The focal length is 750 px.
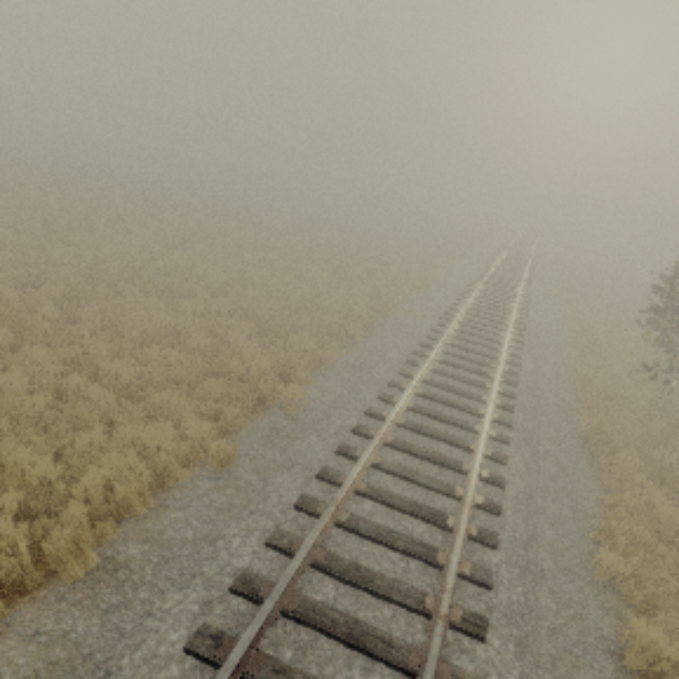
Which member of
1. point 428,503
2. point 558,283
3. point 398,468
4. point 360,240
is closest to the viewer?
point 428,503

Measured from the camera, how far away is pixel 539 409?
1790cm

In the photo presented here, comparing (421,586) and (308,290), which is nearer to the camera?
(421,586)

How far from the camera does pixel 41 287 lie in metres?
16.7

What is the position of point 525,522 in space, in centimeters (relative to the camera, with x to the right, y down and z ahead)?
(257, 260, 1169)

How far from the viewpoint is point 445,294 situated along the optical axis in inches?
1163

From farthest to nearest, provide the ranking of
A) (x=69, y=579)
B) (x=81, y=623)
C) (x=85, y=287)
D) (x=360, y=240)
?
(x=360, y=240) > (x=85, y=287) > (x=69, y=579) > (x=81, y=623)

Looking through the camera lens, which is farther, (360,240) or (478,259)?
(478,259)

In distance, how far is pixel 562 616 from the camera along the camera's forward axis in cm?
970

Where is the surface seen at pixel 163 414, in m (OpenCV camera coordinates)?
(-2.95, 1.23, 12.26)

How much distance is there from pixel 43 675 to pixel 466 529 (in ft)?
18.8

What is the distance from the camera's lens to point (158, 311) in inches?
666

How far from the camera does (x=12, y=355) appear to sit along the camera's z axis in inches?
517

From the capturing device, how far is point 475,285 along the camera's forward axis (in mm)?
32704

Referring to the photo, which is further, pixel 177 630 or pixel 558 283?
pixel 558 283

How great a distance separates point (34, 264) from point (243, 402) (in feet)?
24.9

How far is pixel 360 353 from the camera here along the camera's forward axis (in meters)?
18.5

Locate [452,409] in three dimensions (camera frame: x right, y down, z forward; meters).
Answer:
(2.13, 1.35, 15.69)

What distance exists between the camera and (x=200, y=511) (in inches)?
370

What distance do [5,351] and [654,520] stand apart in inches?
450
